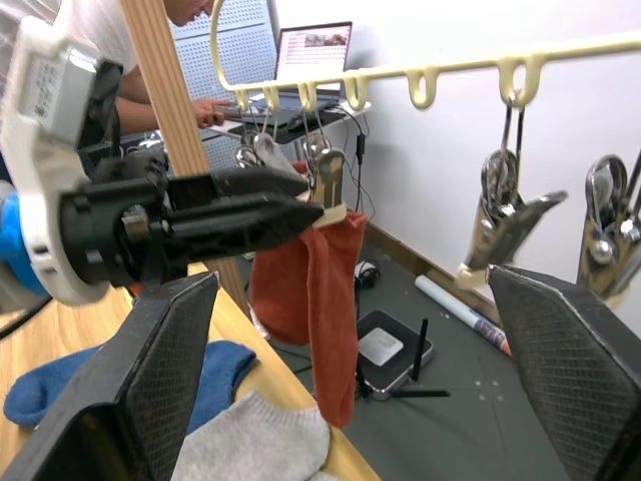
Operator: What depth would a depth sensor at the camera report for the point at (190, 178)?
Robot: 0.200 metres
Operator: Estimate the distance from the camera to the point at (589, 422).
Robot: 0.068 metres
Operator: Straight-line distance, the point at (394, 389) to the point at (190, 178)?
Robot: 1.070 metres
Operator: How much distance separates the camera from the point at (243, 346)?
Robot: 0.375 metres
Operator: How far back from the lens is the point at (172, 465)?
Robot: 0.075 metres
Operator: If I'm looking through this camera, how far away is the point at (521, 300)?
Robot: 0.089 metres
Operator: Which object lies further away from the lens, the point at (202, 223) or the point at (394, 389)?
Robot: the point at (394, 389)
